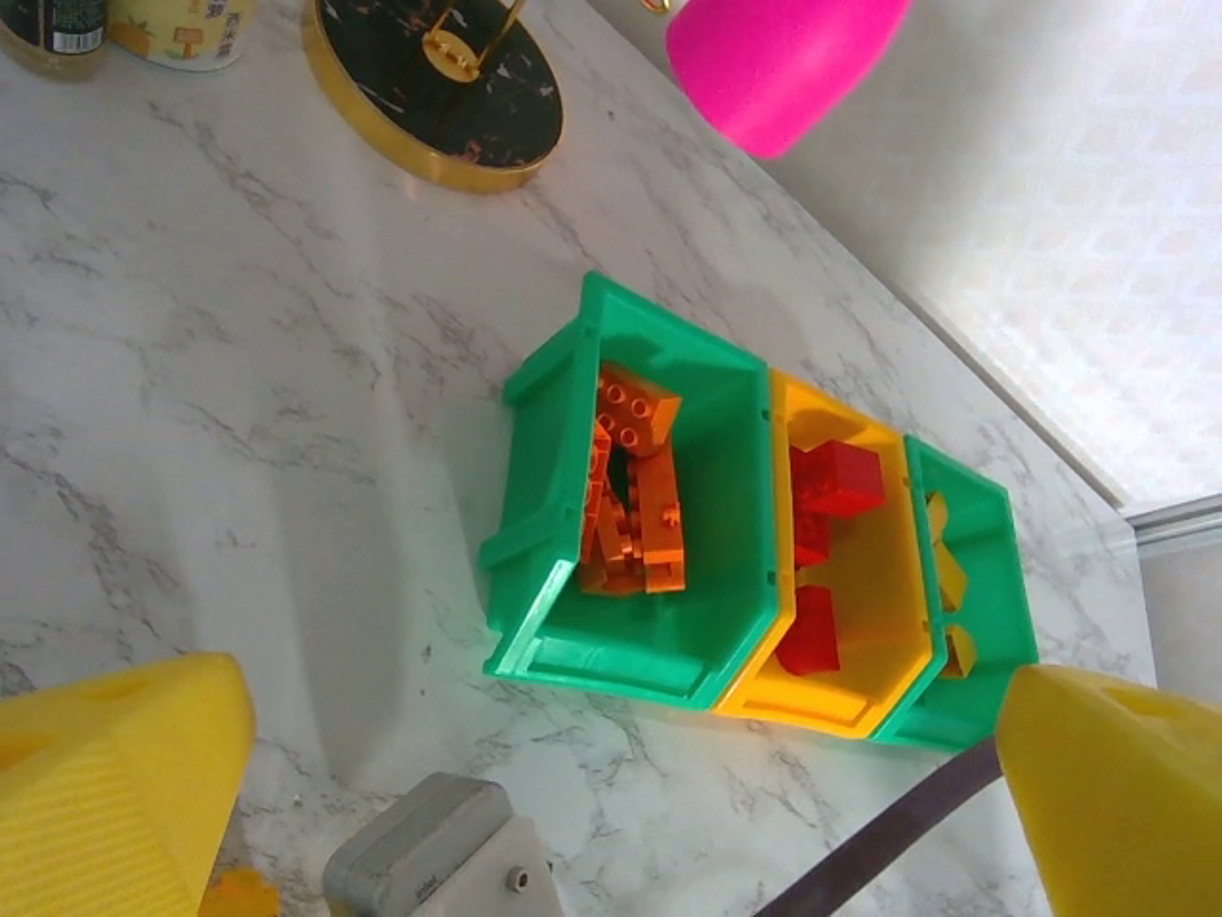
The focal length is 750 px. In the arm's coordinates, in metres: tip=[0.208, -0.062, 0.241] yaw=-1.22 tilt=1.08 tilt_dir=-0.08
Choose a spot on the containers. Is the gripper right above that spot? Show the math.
Containers: at (594, 669)
Where the gripper would land: (218, 743)
Gap right in the image ≈ 0.138 m
Gap up in the image ≈ 0.036 m
Image right, in the arm's axes = (cos(yaw), sin(yaw)) = (cos(-1.22), sin(-1.22)) = (0.344, -0.939)
Image up, in the arm's axes = (-sin(yaw), cos(yaw)) = (0.939, 0.344)
Move = gap right × image right + gap up × image up = 0.138 × (0.344, -0.939) + 0.036 × (0.939, 0.344) = (0.081, -0.117) m
Target = tip + move = (0.208, -0.062) + (0.081, -0.117) = (0.289, -0.179) m
Distance to move = √(0.081² + (-0.117)²) = 0.142 m
Lined up (within 0.02 m)? 0.142 ≥ 0.02, so no
